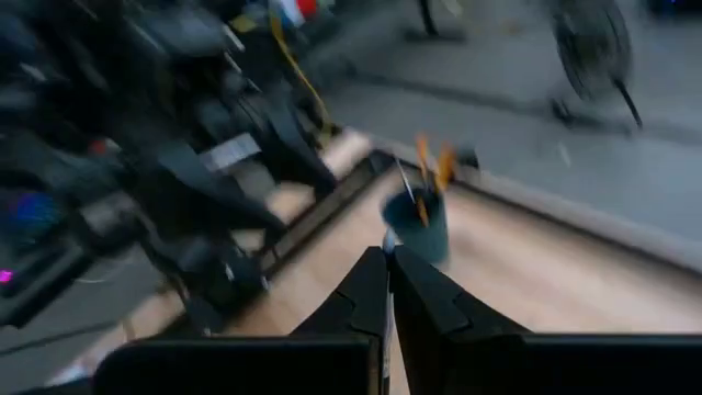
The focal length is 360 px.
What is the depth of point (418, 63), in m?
2.908
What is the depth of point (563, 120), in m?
1.865
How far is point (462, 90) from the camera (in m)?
2.406
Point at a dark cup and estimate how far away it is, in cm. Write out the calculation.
Pixel: (425, 239)
Endpoints: (391, 229), (445, 223)
Span in the image = √((445 - 391)² + (229 - 223)²) = 54 px
Real span ≈ 6.6 cm
Depth = focal length · real span / span in the image = 360 · 6.6 / 54 = 44.0 cm
